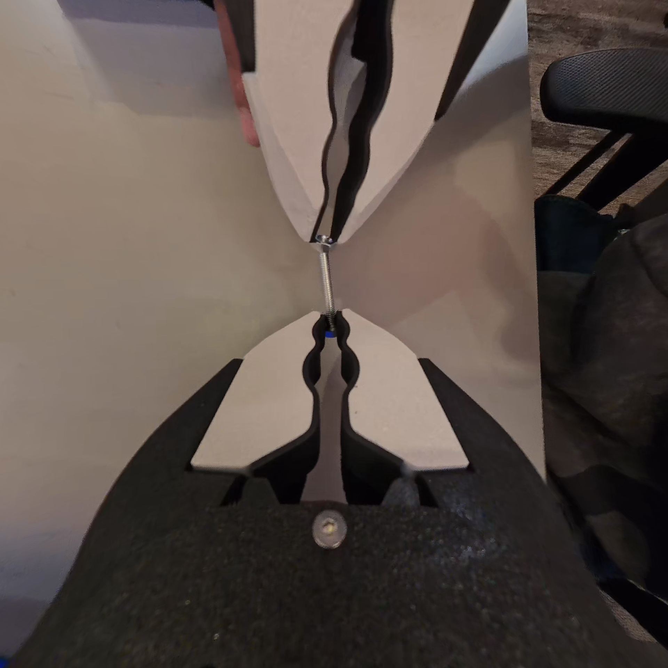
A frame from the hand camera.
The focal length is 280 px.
Q1. Tell me how far into the scene the spot at pixel x=503, y=131 sits, measured from the camera. Report lengths in metres. Digits only.
A1. 0.228

Q2. So how far away from us is the spot at pixel x=169, y=132 in this picture? Report lengths in metres. Digits only.
A2. 0.218

Q3. How far back from the spot at pixel x=363, y=328 is the spot at pixel x=44, y=443 along the optical axis? Report lengths in metres. Digits only.
A3. 0.057

Q4. If I drew a straight line from the spot at pixel x=216, y=258 to the spot at pixel x=169, y=132, how long would it be? Report lengths in metres. Digits only.
A4. 0.115

Q5. Checking: how far is the spot at pixel x=186, y=72 from my camera right now? Report lengths in metres. Digits only.
A5. 0.231

Q6. Tell me how far into the scene the spot at pixel x=216, y=258 sits, measured from the camera. Report lengths in metres. Digits only.
A6. 0.197

